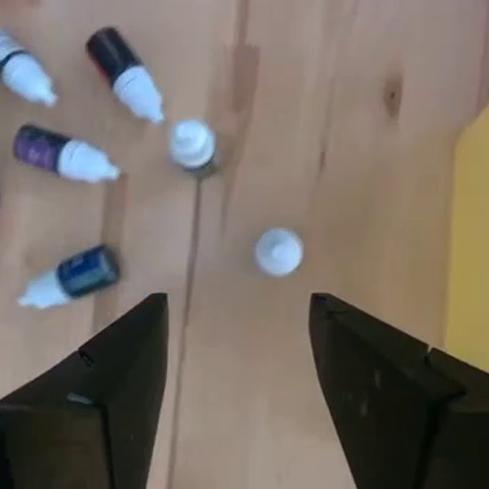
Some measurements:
[request] Which direction, right or left from the camera's perspective, does the small white-capped bottle located at (49, 150) travel if someone pushes it directly toward the white cap located at (279, 251)?
[reply] right
[request] After the wrist spins the camera half a turn around its viewing axis, where would the small white-capped bottle located at (49, 150) be relative to the white cap located at (279, 251): right or left?
[reply] right
